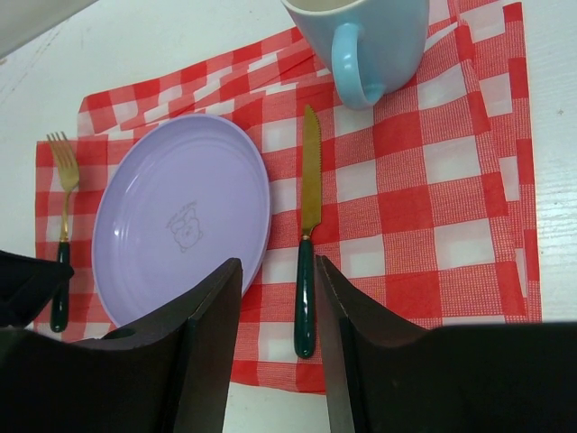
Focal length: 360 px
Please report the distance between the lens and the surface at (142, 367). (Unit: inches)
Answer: Estimated at 2.0 in.
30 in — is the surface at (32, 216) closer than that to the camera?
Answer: Yep.
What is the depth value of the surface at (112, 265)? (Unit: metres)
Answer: Approximately 0.336 m.
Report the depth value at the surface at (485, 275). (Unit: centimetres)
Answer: Close to 20.2 cm.
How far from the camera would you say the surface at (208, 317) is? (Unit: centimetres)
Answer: Depth: 9.1 cm.
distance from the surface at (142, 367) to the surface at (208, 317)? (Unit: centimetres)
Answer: That's roughly 3.9 cm.
